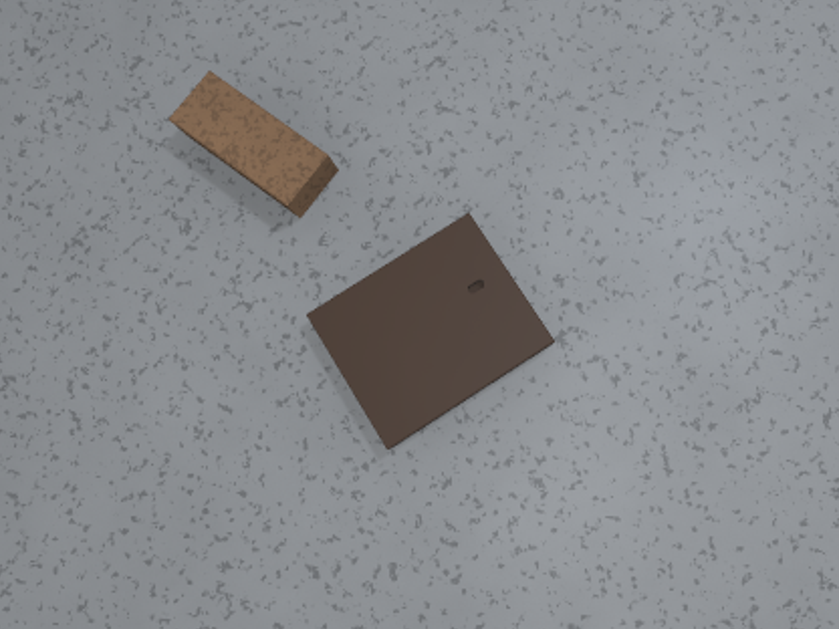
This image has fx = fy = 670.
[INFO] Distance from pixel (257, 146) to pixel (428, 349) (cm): 12
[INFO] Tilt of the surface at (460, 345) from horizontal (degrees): 0
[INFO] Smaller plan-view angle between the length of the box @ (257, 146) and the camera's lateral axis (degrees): 37
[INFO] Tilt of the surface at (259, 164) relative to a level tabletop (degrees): 0
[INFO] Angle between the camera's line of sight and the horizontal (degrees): 79
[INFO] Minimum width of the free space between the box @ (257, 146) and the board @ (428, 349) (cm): 4
